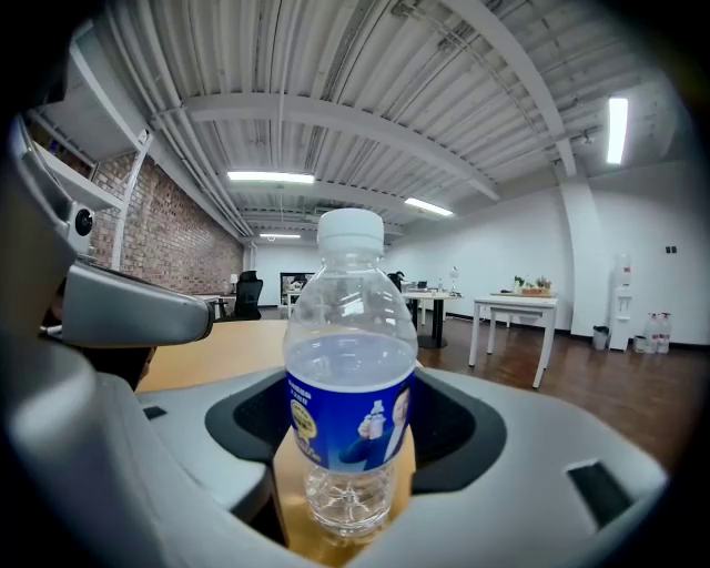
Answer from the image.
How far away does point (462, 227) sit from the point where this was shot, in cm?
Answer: around 328.4 centimetres
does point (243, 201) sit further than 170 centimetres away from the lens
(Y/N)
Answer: Y
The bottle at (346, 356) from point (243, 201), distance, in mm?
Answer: around 4243 millimetres
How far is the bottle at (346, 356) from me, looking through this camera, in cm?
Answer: around 6.3 centimetres
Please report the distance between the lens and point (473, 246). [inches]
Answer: around 121.6 inches
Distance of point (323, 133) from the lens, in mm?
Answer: around 1642 millimetres
